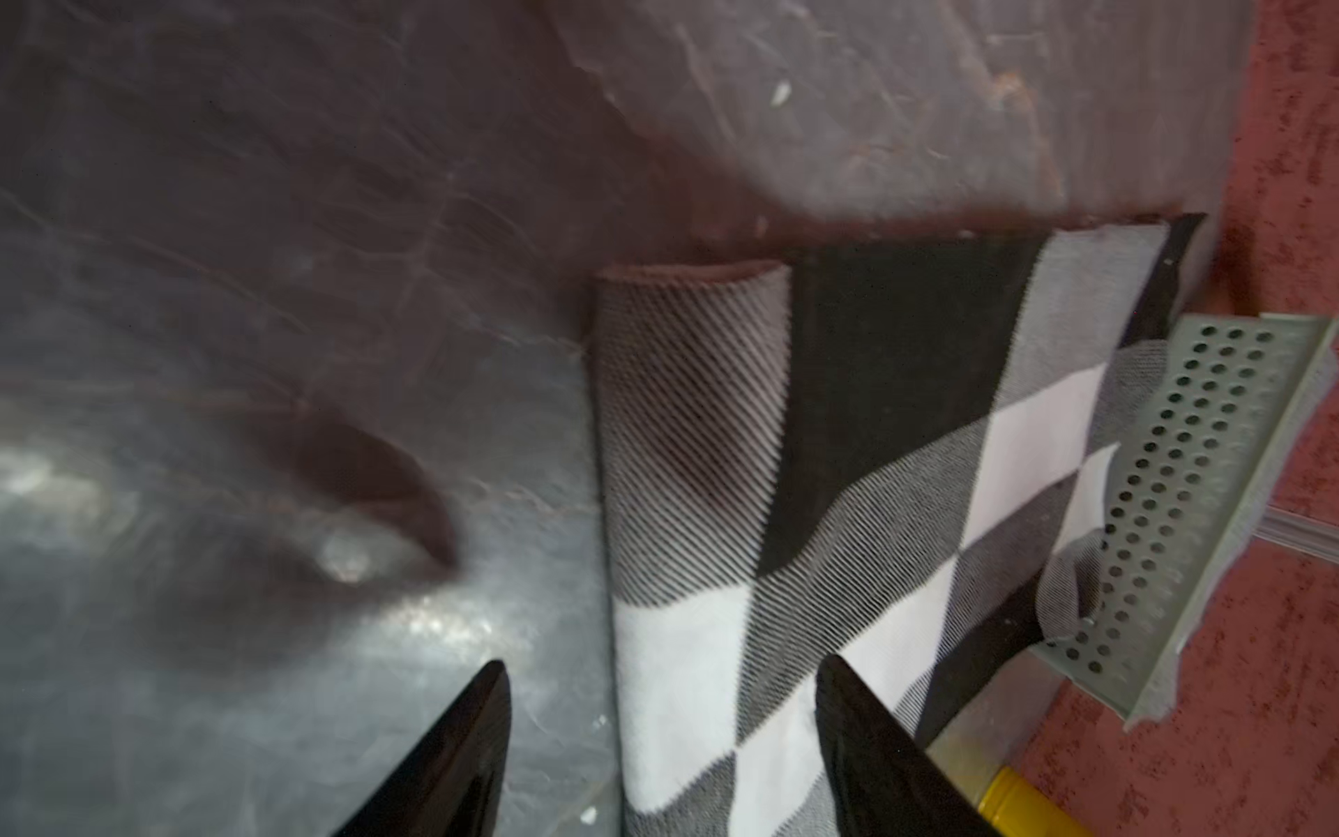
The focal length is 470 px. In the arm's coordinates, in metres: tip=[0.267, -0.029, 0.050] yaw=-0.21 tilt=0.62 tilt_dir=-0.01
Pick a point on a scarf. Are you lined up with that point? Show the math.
Scarf: at (724, 508)
Spot straight below the gripper: (584, 574)
Offset right in the image ≈ 0.027 m
Offset up in the image ≈ 0.021 m
Image right, in the arm's axes = (cos(yaw), sin(yaw)) = (cos(-0.21), sin(-0.21)) = (0.978, -0.208)
Image up, in the arm's axes = (-sin(yaw), cos(yaw)) = (0.208, 0.978)
Move = offset right × image right + offset up × image up = 0.027 × (0.978, -0.208) + 0.021 × (0.208, 0.978) = (0.031, 0.015) m
Target = tip + move = (0.267, -0.029) + (0.031, 0.015) = (0.298, -0.014) m
Distance to move = √(0.031² + 0.015²) = 0.034 m
Lined up (within 0.02 m)? 0.034 ≥ 0.02, so no
